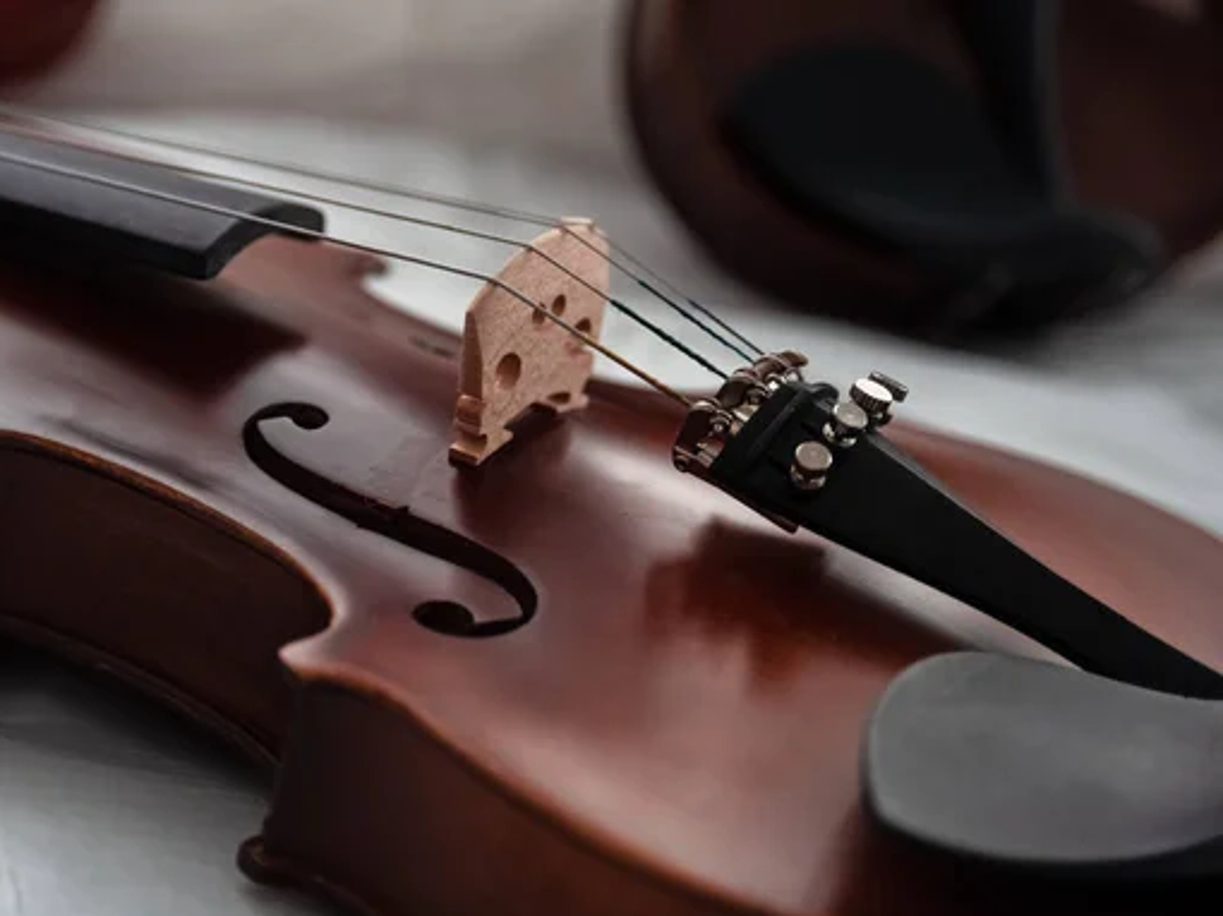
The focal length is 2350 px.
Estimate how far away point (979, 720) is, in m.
0.295
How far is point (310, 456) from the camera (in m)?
0.351
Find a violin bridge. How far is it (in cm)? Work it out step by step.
Pixel: (531, 339)
Edge pixels: (464, 463), (591, 221)
Size in pixels = sqrt((591 - 464)**2 + (463 - 221)**2) = 273 px
Actual size ~ 4.2 cm
Depth = focal length * actual size / size in pixels = 2350 * 4.2 / 273 = 36.2 cm
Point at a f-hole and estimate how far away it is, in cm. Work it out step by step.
Pixel: (394, 528)
Edge pixels: (248, 420), (521, 624)
Size in pixels = sqrt((521 - 248)**2 + (624 - 420)**2) = 341 px
Actual size ~ 4.9 cm
Depth = focal length * actual size / size in pixels = 2350 * 4.9 / 341 = 33.8 cm
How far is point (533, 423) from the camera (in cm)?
36.9
